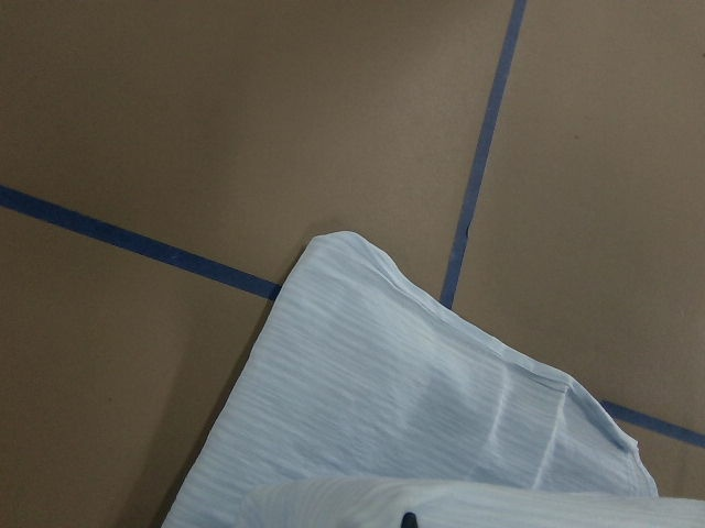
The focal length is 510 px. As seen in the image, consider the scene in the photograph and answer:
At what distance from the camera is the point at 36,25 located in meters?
0.27

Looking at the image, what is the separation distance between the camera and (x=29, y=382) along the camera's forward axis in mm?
249

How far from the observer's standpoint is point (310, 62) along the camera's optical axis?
32.1 cm

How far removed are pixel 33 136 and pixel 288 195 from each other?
135 millimetres

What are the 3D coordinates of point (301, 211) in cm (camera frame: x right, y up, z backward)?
(-3.1, 3.3, -30.4)

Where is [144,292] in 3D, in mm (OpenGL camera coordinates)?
(-110, -13, -271)

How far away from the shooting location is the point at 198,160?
28.9 cm

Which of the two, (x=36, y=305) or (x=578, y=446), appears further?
(x=578, y=446)

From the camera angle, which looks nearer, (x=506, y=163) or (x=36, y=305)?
(x=36, y=305)

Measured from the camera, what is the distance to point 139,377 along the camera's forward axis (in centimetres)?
26.6

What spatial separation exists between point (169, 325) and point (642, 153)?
14.66 inches

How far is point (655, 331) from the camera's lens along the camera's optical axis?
384mm

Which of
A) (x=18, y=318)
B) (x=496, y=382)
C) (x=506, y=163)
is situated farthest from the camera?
(x=506, y=163)

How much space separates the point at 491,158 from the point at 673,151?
0.17 meters

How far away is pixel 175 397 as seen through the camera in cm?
27.0

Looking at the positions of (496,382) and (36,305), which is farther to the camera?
(496,382)

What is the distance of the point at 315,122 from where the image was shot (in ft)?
1.04

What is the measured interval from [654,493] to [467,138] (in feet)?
0.93

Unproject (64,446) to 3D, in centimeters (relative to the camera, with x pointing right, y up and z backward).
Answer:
(-14.1, -8.8, -25.0)

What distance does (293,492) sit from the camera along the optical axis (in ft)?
0.80

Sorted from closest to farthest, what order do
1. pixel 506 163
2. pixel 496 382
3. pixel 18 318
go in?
pixel 18 318 → pixel 496 382 → pixel 506 163

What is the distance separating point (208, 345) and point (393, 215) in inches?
5.39

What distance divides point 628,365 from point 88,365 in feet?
1.16
